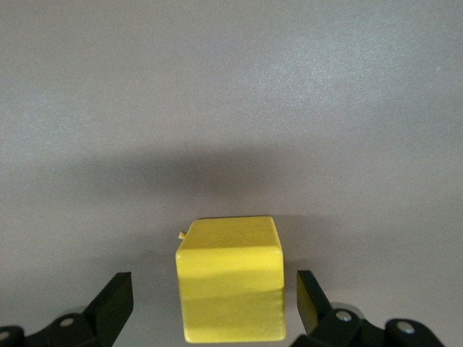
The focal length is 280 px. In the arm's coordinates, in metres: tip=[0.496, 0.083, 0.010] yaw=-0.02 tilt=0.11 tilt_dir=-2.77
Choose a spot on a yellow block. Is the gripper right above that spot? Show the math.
Yellow block: at (230, 277)
Going straight down, the gripper lands at: (214, 276)
Error right in the image ≈ 0.014 m
Error up in the image ≈ 0.020 m
Image right, in the arm's axes = (cos(yaw), sin(yaw)) = (cos(-0.02), sin(-0.02)) = (1.000, -0.020)
Image up, in the arm's axes = (-sin(yaw), cos(yaw)) = (0.020, 1.000)
Move = error right × image right + error up × image up = 0.014 × (1.000, -0.020) + 0.020 × (0.020, 1.000) = (0.014, 0.020) m
New position = tip + move = (0.496, 0.083) + (0.014, 0.020) = (0.510, 0.103) m
Distance to move = √(0.014² + 0.020²) = 0.024 m
Lined up (within 0.02 m)? 0.024 ≥ 0.02, so no
